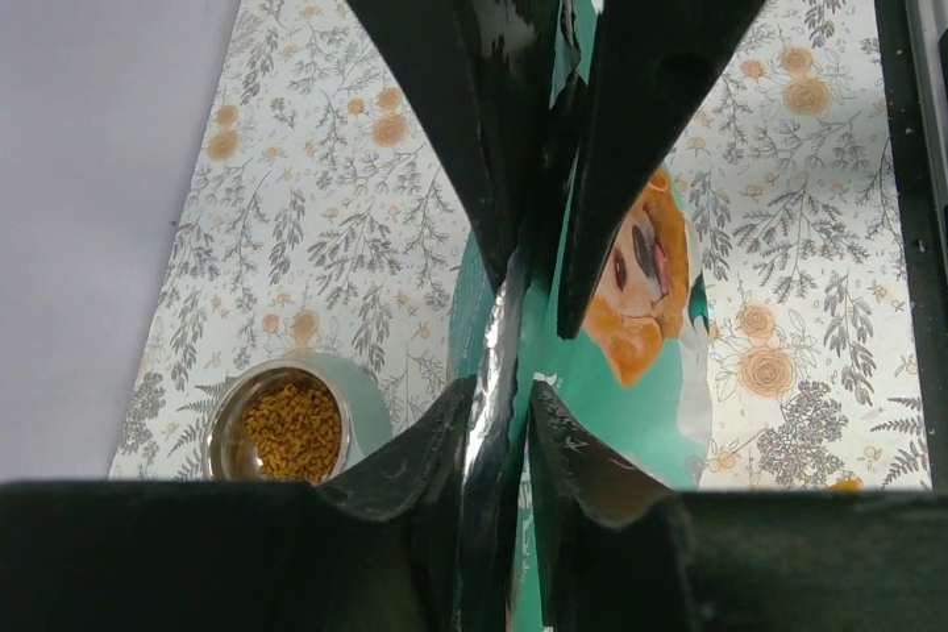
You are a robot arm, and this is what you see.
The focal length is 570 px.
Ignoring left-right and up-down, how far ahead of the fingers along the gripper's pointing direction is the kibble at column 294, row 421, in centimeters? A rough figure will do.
17 cm
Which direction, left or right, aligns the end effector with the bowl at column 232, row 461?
left
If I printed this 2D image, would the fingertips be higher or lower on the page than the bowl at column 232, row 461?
higher
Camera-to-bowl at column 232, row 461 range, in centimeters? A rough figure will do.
48 cm
